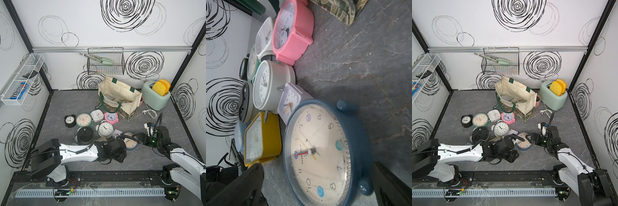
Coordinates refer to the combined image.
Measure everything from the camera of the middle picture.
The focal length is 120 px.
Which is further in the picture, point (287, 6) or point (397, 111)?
point (287, 6)

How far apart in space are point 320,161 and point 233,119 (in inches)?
29.49

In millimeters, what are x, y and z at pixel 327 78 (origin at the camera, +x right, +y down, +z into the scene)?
(29, -35, 181)

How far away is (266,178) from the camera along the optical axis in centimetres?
30.9

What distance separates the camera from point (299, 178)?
0.159 metres

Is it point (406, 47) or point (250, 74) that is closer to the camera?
point (406, 47)

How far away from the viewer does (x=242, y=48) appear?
0.726 metres

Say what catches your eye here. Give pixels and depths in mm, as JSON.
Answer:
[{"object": "blue-rimmed alarm clock", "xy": [323, 153], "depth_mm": 133}]

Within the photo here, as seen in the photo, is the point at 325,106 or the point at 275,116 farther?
the point at 275,116

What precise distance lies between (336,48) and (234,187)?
0.182 meters

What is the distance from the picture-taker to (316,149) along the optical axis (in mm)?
143

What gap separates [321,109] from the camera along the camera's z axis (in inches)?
5.50

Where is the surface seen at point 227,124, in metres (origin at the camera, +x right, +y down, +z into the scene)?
(-0.475, 0.118, 0.707)

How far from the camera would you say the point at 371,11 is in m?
0.135

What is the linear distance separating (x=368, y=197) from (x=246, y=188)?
0.117 meters

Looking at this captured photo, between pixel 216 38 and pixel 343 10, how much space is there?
0.763 metres

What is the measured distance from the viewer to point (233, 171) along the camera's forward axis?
44.7 centimetres

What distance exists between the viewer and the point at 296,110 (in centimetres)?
17.2
